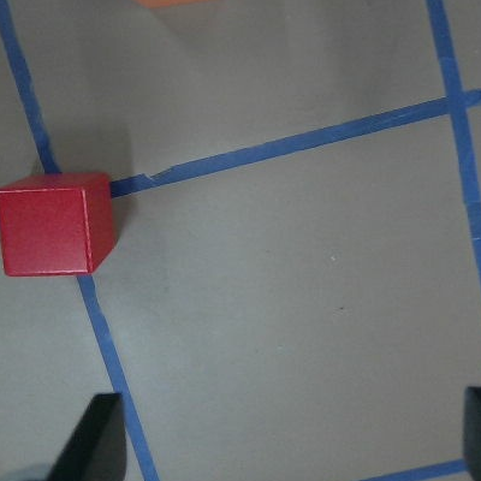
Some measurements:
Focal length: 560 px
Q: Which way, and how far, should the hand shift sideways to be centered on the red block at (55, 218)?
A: 115 mm to the left
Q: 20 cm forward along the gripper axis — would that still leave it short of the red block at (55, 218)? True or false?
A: false
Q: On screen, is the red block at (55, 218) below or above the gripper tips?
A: above
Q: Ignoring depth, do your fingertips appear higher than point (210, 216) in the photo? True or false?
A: false
